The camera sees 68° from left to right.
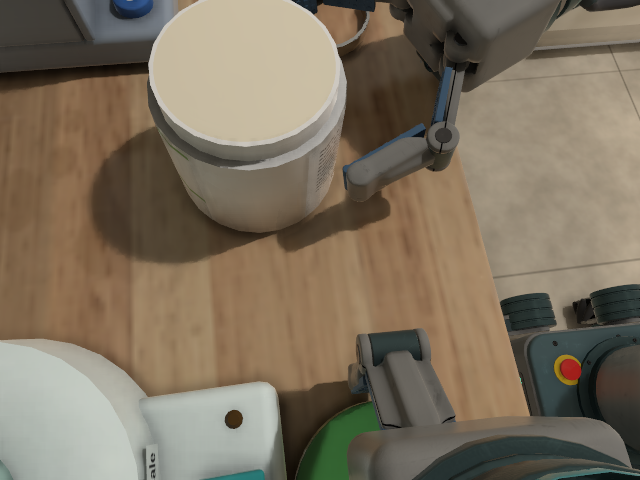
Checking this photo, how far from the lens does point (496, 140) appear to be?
137.1cm

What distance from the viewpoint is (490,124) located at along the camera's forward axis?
54.68 inches

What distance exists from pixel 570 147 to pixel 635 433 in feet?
3.08

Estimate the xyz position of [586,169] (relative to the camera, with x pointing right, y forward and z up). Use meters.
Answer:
(0.765, 1.355, 0.202)

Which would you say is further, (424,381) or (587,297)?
(587,297)

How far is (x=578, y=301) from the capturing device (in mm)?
1164

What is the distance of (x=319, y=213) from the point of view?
273mm

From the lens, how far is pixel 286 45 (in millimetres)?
202

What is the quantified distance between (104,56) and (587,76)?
1.58 meters

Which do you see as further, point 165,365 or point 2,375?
point 165,365

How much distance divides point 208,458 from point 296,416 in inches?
1.92

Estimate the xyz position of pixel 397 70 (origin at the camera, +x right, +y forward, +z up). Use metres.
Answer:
(0.051, 0.310, 0.112)

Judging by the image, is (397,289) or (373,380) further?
(397,289)

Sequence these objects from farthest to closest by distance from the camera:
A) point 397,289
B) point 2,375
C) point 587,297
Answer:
point 587,297, point 397,289, point 2,375

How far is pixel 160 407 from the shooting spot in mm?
209

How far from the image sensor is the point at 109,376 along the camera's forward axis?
8.23 inches

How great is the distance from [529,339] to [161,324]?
27.64 inches

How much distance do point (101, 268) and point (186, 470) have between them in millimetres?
116

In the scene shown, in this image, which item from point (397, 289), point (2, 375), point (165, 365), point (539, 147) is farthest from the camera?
point (539, 147)

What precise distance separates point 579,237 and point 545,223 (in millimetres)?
97

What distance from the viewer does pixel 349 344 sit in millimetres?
248

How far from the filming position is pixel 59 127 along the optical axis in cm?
28.2

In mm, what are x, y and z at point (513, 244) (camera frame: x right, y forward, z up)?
(518, 1263, -12)
